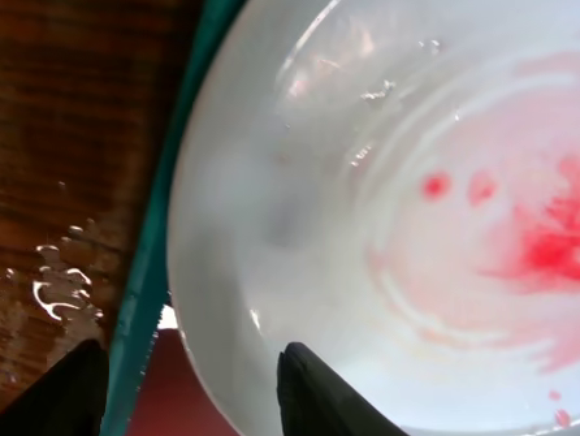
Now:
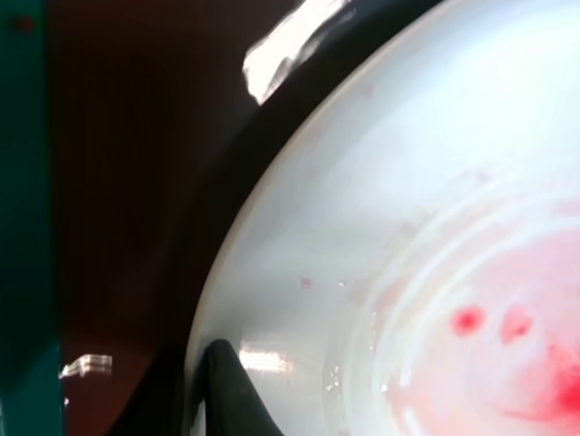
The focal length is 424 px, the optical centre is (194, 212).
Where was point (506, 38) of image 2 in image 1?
out of view
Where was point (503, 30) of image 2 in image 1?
out of view
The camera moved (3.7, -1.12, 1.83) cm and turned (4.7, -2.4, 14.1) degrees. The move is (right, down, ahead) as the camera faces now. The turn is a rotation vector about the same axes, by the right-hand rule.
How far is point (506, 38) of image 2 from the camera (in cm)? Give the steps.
Match in image 1: out of view, so can't triangulate
Depth ≈ 8.2 cm
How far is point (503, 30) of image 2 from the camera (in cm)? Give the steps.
Match in image 1: out of view, so can't triangulate
Depth ≈ 8.1 cm
